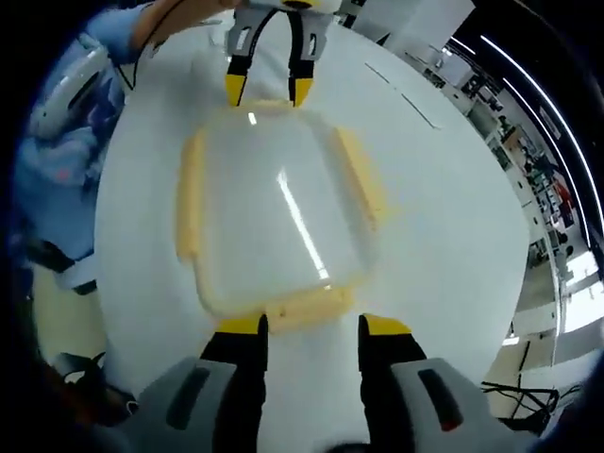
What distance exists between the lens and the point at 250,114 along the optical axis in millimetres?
217

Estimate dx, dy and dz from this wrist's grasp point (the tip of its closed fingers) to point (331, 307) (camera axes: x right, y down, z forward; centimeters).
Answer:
(0.4, 0.9, 2.9)

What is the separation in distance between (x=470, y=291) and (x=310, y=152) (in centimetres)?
30.5

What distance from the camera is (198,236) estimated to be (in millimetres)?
142

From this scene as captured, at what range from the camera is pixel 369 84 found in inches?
15.22

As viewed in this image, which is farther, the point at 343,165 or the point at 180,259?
the point at 343,165

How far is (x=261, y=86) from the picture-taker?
25.4cm

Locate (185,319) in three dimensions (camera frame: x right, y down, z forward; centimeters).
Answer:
(-9.9, 6.9, 11.9)

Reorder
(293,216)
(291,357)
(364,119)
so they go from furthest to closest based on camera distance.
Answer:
(364,119)
(293,216)
(291,357)

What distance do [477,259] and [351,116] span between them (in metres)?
0.325

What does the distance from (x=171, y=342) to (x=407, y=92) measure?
0.752m

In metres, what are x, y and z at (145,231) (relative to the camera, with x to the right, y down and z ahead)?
(-0.150, 0.001, 0.131)

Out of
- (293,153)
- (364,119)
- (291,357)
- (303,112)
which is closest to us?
(291,357)

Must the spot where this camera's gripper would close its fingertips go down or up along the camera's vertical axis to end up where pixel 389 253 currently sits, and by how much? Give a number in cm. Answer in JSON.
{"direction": "up", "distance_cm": 3.1}

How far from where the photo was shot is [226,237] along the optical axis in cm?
15.4

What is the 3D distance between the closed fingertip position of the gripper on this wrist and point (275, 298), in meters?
0.045

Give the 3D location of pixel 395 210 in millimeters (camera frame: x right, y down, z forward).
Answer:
(100, -23, 227)

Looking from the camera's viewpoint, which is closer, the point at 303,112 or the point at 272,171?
the point at 272,171

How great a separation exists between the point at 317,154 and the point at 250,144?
0.257 feet

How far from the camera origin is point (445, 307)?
0.198m

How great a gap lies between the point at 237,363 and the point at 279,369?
0.084 meters

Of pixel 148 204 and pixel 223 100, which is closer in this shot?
pixel 148 204

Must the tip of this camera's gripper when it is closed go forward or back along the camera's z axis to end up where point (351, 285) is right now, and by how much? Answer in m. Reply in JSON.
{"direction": "forward", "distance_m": 0.044}

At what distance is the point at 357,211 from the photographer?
0.674 feet

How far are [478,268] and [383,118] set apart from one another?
325mm

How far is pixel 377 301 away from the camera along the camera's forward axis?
0.175 meters

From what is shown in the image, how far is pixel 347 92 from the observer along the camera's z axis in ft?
1.064
